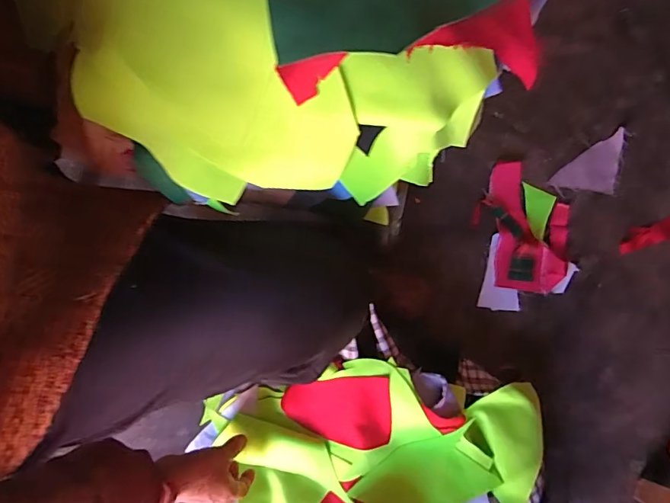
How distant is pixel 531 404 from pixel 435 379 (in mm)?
157

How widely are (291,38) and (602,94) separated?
73.9 centimetres

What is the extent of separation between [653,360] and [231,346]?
27.86 inches

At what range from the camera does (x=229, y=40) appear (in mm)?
235

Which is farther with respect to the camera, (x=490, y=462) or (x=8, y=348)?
(x=490, y=462)

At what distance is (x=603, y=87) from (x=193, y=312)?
0.799 m

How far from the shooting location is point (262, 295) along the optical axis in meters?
0.281

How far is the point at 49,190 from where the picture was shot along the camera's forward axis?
1.054 feet

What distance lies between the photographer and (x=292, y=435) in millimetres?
611

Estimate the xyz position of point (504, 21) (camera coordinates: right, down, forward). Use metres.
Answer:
(0.102, -0.139, 0.276)

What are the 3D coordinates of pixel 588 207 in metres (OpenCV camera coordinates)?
(0.410, -0.071, 0.737)

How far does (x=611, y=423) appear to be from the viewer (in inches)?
26.57

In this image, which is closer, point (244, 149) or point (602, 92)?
point (244, 149)

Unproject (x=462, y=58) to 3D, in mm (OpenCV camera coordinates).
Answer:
(73, -110, 261)

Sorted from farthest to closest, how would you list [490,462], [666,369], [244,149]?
1. [666,369]
2. [490,462]
3. [244,149]

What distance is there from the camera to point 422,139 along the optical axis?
0.922 ft

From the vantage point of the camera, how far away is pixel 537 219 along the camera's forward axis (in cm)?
72.7

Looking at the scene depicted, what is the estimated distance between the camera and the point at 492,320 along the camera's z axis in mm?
712

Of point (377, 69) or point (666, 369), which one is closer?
point (377, 69)

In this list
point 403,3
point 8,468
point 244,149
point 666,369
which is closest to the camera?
point 403,3

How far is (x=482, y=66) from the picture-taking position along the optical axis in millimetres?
274

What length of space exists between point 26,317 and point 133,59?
0.164m

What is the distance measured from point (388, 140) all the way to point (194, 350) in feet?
0.572
